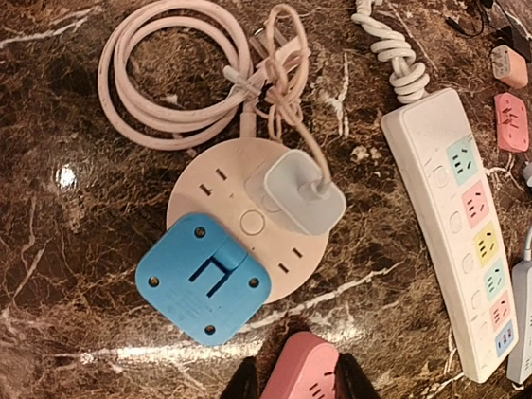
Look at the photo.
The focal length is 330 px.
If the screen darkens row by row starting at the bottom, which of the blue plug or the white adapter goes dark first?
the blue plug

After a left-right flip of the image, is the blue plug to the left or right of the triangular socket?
right

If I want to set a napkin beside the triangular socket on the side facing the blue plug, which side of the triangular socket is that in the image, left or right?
left

